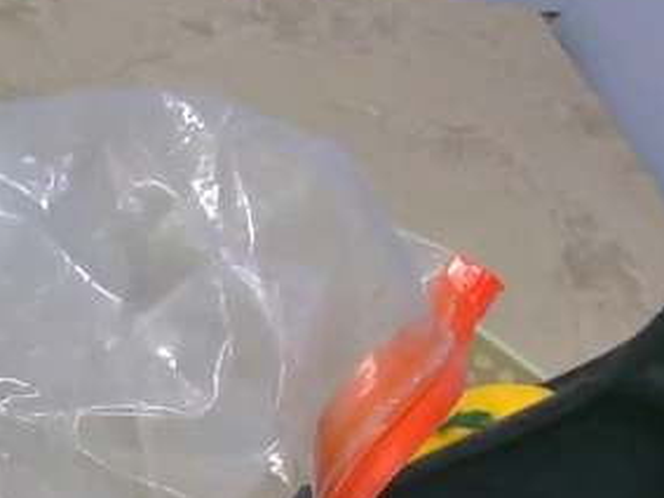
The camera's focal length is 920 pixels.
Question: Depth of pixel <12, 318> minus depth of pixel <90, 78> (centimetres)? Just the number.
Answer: -9.7

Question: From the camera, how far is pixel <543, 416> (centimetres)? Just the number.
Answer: 16.5

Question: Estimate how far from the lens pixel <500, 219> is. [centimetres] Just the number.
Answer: 68.0

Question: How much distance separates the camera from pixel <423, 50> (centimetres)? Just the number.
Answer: 77.3

